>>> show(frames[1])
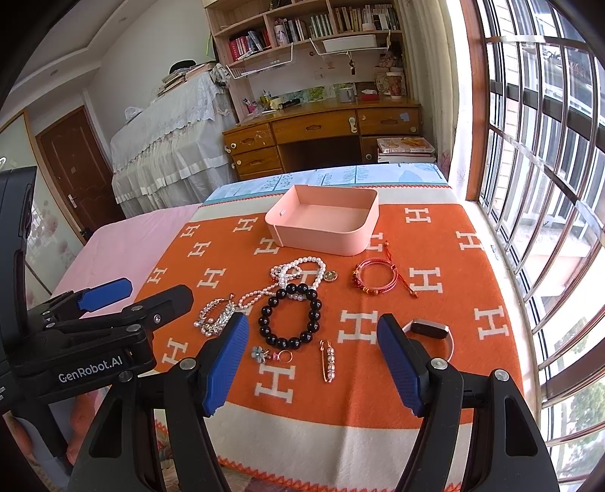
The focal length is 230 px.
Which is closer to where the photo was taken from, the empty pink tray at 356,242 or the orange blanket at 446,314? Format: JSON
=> {"estimate": "orange blanket"}
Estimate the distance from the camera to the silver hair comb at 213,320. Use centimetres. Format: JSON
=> {"estimate_cm": 31}
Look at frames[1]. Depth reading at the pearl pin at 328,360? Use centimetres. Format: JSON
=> {"estimate_cm": 24}
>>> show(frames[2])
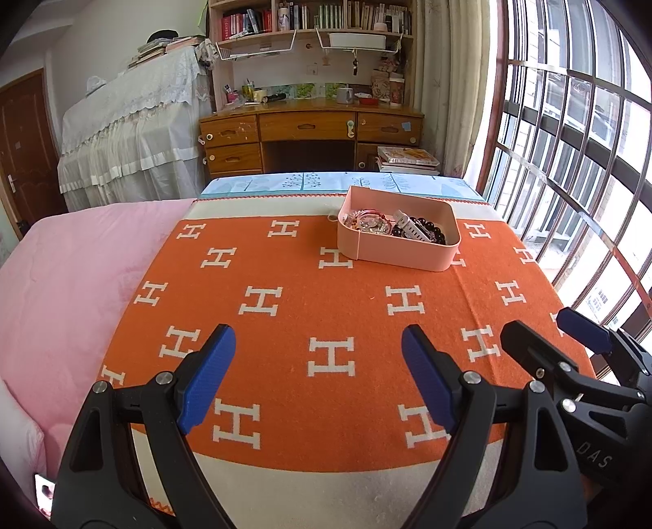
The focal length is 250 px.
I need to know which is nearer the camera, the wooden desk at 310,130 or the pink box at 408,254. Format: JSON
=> {"estimate": "pink box"}
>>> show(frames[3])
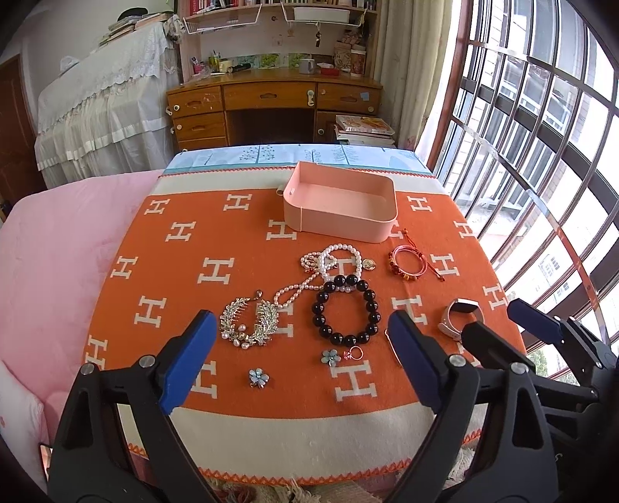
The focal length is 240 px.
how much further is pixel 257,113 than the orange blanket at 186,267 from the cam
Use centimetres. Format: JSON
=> {"estimate_cm": 106}
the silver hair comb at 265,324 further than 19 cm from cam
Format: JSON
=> {"estimate": true}
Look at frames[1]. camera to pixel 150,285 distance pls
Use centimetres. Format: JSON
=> {"estimate_cm": 41}
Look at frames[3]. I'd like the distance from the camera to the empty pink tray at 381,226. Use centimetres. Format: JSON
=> {"estimate_cm": 33}
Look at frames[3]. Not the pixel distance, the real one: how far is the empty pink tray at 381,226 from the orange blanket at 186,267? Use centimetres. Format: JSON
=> {"estimate_cm": 29}
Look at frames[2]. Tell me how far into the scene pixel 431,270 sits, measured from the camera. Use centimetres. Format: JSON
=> {"estimate_cm": 32}
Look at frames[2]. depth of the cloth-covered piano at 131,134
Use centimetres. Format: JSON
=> {"estimate_cm": 105}
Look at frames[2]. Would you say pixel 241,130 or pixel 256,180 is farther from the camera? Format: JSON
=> {"estimate": "pixel 241,130"}
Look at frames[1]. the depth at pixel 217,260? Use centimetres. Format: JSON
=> {"estimate_cm": 42}
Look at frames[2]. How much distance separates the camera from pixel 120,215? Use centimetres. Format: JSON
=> {"estimate_cm": 73}
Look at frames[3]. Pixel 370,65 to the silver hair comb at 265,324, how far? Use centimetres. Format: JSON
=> {"estimate_cm": 155}
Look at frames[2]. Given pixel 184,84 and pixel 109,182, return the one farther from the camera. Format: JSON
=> {"estimate": "pixel 109,182"}
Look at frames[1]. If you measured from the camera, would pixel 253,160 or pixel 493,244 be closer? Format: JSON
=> {"estimate": "pixel 493,244"}
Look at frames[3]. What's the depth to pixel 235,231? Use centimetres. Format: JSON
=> {"estimate_cm": 36}
